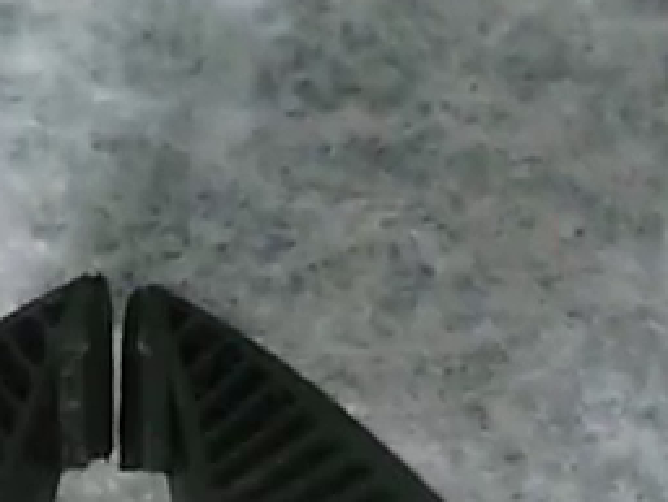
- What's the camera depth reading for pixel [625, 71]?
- 12.4cm.
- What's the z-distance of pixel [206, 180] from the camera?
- 12.2cm.
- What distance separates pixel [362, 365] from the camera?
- 13.5cm.
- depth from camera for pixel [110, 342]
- 12.2cm.
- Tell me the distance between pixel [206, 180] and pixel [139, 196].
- 0.7cm.
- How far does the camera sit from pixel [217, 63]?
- 11.7cm.
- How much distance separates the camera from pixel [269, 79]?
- 11.9cm.
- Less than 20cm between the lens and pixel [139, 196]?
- Yes.
